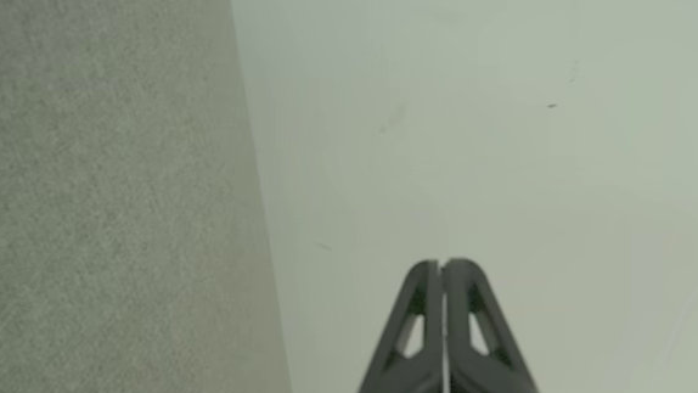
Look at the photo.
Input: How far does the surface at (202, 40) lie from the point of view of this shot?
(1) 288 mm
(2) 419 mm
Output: 1
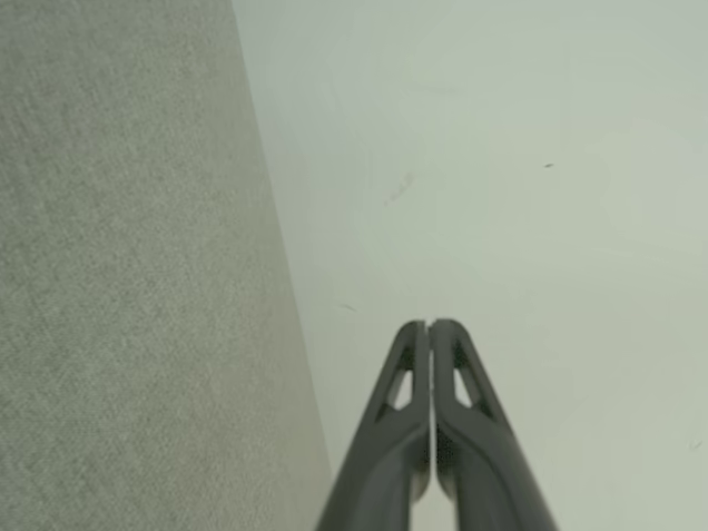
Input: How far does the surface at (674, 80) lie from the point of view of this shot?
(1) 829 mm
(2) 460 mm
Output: 2
